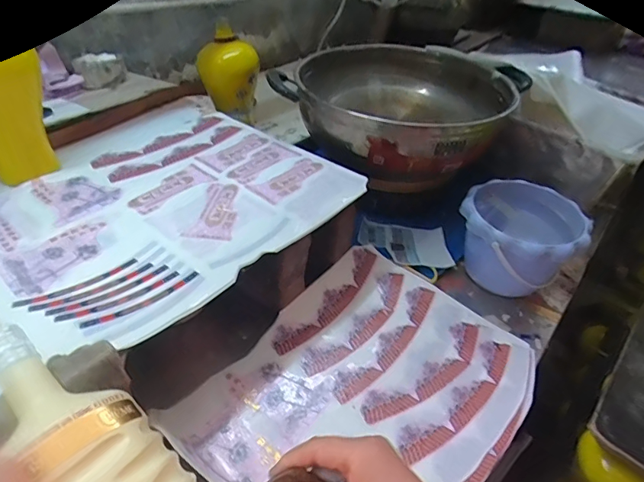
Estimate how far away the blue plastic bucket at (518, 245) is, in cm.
61.9
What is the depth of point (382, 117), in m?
0.671
